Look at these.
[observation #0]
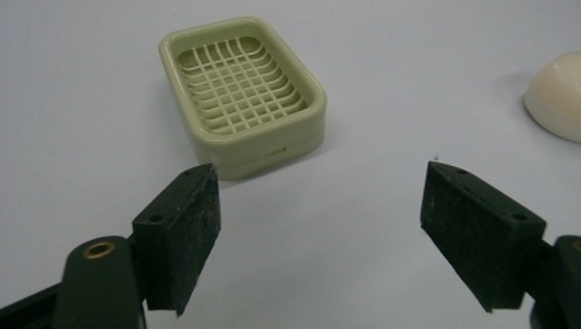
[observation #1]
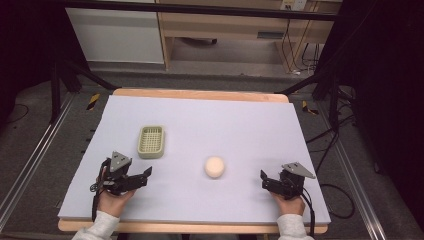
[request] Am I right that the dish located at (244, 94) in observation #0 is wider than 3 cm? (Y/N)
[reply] Y.
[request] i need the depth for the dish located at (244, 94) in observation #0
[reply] Roughly 20.3 cm.
